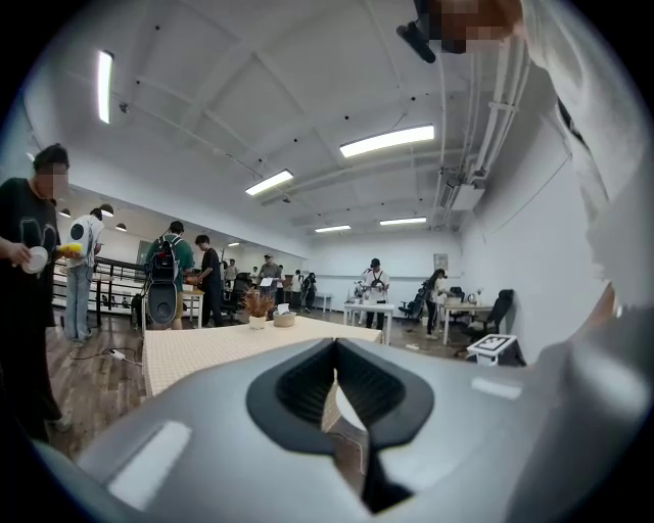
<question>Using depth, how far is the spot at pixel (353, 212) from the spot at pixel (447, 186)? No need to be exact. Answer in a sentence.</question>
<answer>The vector from the spot at pixel (353, 212) to the spot at pixel (447, 186) has a length of 2.8 m.</answer>
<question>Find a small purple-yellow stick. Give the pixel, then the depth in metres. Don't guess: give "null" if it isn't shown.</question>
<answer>null</answer>
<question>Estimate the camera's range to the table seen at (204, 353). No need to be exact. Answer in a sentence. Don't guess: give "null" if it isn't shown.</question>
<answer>Relative to the camera, the table seen at (204, 353) sits at a depth of 0.5 m.</answer>
